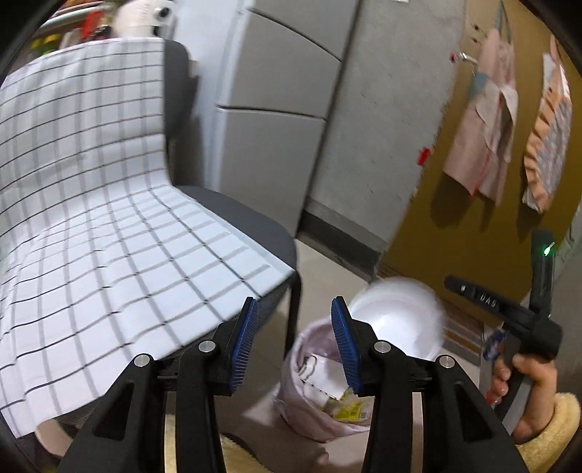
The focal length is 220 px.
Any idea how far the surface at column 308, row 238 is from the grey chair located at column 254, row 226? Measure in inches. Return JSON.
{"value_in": 33.3}
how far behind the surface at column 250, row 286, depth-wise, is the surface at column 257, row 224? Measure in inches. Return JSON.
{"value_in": 3.8}
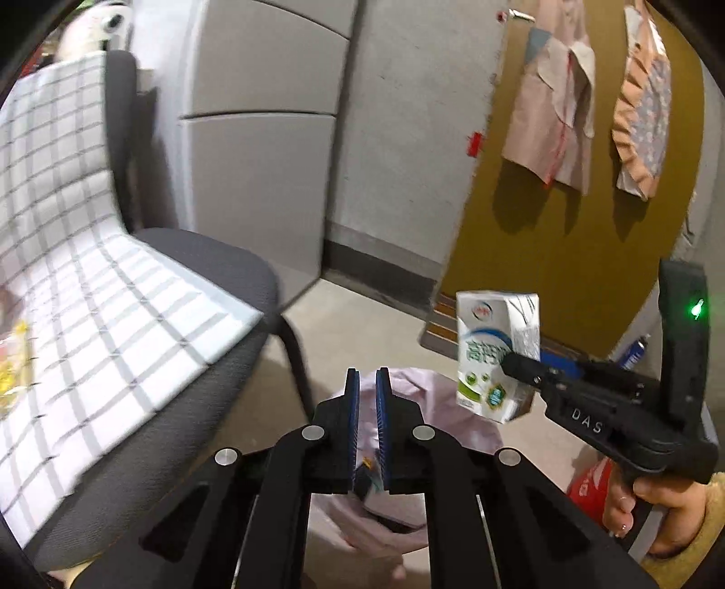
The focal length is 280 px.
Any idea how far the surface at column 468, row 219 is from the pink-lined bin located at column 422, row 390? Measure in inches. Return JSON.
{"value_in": 22.0}
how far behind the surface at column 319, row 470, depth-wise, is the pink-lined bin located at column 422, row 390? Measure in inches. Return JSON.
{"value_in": 13.6}
